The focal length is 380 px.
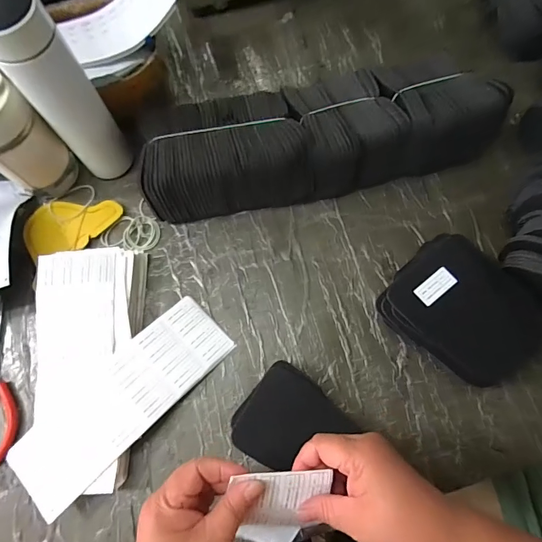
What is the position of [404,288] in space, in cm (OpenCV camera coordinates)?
(13.8, 1.9, 39.1)

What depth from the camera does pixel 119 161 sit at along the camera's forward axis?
1.675 feet

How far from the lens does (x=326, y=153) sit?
16.63 inches

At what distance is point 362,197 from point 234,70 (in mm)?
268

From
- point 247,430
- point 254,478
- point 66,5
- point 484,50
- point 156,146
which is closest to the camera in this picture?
point 254,478

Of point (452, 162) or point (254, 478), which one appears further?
point (452, 162)

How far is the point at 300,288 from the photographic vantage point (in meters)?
0.470

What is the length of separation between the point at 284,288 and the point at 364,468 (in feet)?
0.770

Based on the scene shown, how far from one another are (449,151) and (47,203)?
1.726ft

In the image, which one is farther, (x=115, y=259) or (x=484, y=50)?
(x=484, y=50)

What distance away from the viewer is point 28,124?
16.23 inches

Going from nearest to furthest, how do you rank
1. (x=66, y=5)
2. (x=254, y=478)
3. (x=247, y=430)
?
(x=254, y=478)
(x=247, y=430)
(x=66, y=5)

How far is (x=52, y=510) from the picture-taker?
38.0 cm

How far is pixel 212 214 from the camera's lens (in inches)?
19.37

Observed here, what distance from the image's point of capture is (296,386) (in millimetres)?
393

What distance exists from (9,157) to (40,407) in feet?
0.914

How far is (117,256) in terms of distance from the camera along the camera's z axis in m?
0.454

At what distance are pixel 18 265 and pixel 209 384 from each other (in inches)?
11.36

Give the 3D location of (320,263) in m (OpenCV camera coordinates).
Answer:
(0.062, -0.010, 0.478)

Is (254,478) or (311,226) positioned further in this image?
(311,226)

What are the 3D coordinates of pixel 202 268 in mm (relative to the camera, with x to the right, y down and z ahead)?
(-87, -3, 483)

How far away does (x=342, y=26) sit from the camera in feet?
1.886

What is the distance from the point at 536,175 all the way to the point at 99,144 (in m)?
0.528
